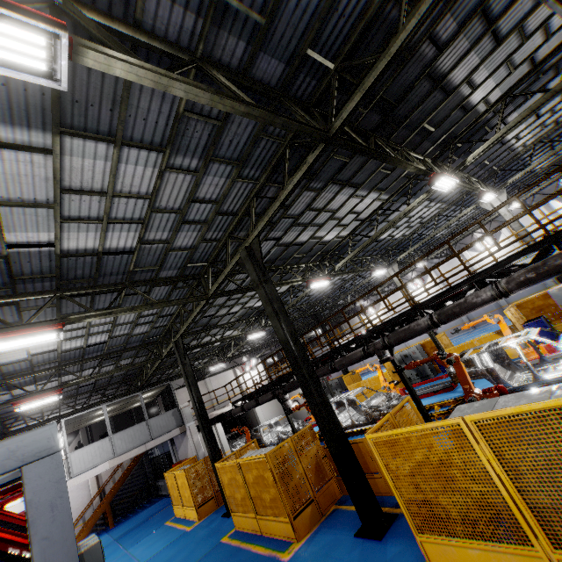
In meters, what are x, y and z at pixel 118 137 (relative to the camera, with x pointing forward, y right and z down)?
(5.35, -3.10, -2.73)

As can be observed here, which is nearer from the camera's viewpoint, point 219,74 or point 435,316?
point 219,74

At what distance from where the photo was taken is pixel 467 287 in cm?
873

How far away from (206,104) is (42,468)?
516cm

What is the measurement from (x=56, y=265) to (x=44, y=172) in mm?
3189

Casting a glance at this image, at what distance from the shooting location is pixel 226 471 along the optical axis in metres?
10.3

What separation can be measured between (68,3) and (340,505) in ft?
39.6

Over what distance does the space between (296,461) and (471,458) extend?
576 cm

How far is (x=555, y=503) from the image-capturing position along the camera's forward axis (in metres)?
3.54

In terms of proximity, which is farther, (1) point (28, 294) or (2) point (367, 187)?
(2) point (367, 187)

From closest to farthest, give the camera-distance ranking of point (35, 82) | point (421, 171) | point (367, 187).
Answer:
point (35, 82) < point (421, 171) < point (367, 187)

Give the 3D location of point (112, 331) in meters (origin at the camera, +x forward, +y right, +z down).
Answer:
(13.08, -7.83, 2.35)

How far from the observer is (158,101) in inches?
203

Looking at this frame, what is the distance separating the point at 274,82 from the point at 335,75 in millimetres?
1361

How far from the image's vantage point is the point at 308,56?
5.64m

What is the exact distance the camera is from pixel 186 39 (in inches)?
178

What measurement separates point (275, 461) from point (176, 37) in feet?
33.1

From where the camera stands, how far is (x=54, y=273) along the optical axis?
26.2 feet

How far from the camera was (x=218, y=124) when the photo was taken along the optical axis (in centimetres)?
601

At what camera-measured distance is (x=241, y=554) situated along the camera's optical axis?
27.3 ft

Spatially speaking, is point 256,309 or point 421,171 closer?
point 421,171

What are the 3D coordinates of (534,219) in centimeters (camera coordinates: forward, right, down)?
(739, 667, -163)

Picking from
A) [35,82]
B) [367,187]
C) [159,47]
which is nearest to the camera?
[35,82]
